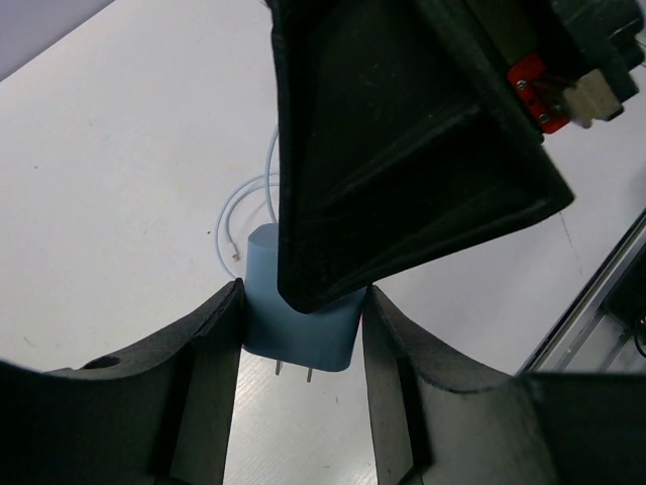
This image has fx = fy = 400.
camera range to the spot at <464, 33>: 7 centimeters
the spot at <608, 151> distance from viewpoint: 45 centimeters
camera depth of the spot at <596, 323>: 39 centimeters
more distant of the spot at <333, 53> / the spot at <599, 226>: The spot at <599, 226>
